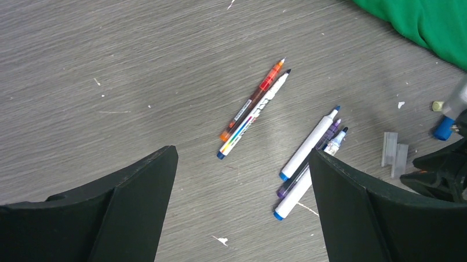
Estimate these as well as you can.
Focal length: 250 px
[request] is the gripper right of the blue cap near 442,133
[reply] nope
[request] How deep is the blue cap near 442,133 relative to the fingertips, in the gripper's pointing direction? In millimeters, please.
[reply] ~103 millimeters
